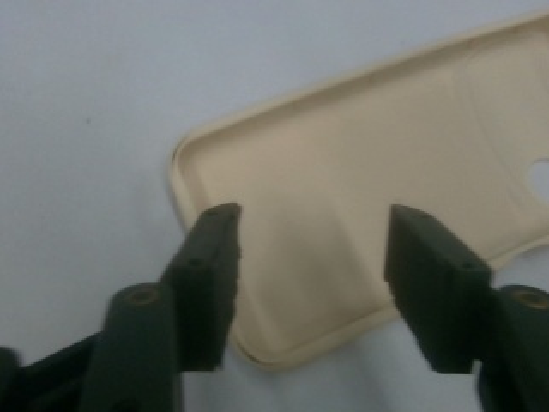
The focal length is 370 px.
The surface at (x=373, y=52) appears at a camera distance of 15 cm.
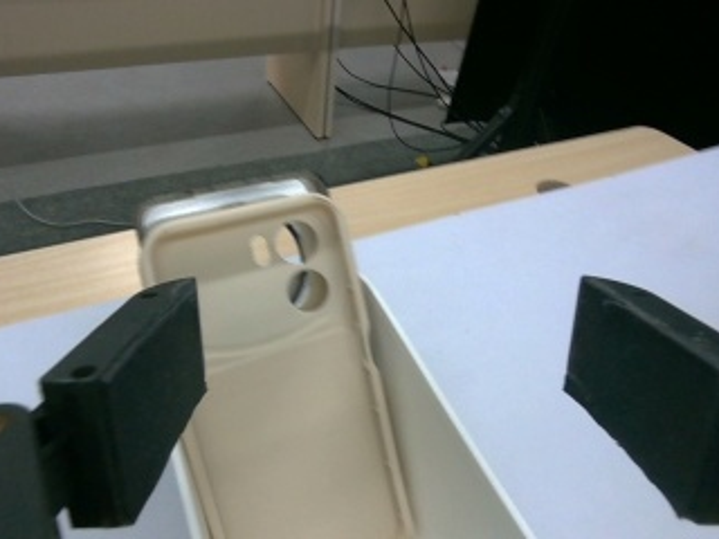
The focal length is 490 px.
The phone case at (x=266, y=371) appears at a camera distance of 20 cm.
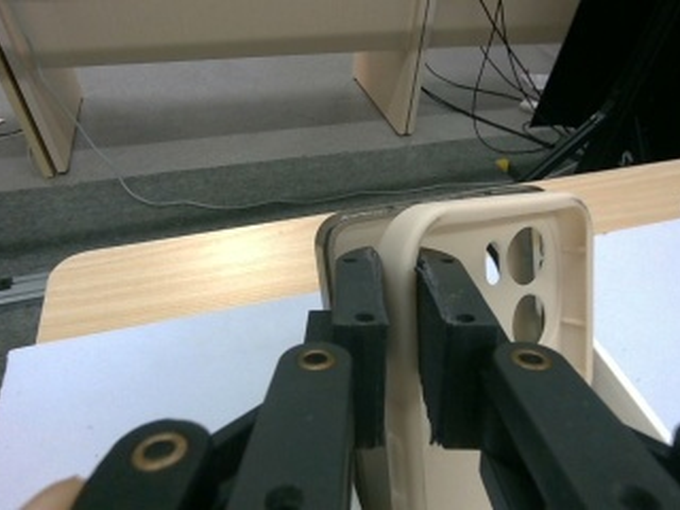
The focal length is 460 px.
The surface at (x=317, y=30) appears at a camera distance of 146 cm.
